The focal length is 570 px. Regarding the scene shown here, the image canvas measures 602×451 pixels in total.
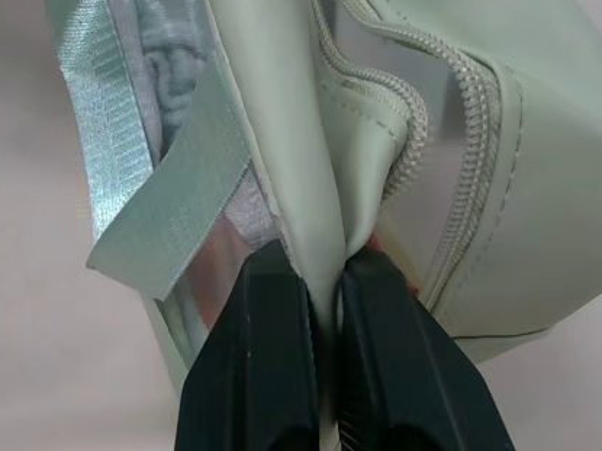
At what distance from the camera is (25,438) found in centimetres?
18.0

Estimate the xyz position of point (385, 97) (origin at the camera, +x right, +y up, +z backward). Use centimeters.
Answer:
(1.3, 2.0, -8.8)

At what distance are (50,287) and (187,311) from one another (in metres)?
0.083

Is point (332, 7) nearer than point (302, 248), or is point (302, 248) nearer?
point (302, 248)

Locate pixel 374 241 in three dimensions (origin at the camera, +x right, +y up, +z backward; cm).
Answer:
(1.2, -0.3, -9.6)

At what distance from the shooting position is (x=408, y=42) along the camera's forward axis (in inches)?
3.66

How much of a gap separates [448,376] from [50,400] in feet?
0.532

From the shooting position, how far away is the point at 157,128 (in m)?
0.169

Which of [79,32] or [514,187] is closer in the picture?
[514,187]

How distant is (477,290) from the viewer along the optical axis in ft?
0.335

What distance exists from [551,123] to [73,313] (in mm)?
172

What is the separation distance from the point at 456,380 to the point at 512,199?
3.5 centimetres

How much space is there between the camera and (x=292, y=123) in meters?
0.081

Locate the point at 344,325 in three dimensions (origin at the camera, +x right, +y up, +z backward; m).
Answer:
(0.006, -0.013, -0.077)

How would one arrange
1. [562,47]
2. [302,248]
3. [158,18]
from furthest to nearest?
[158,18] → [562,47] → [302,248]

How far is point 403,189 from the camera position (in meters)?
0.088

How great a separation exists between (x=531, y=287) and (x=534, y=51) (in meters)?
0.042

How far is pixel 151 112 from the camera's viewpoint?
0.171 meters

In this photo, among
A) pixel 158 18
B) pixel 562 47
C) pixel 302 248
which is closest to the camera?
pixel 302 248

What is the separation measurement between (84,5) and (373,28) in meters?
0.119

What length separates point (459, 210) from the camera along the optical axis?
0.292ft

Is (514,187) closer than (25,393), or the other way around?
(514,187)

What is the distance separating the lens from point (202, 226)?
11.5 cm
